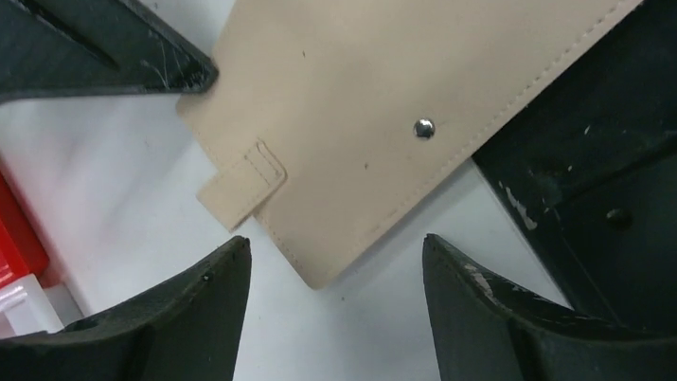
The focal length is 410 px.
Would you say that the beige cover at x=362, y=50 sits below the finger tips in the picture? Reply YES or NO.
NO
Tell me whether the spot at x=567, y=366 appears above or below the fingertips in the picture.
below
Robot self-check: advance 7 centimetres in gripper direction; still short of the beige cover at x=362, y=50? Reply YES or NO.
NO
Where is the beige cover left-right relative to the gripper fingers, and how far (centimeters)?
right 0.9 centimetres
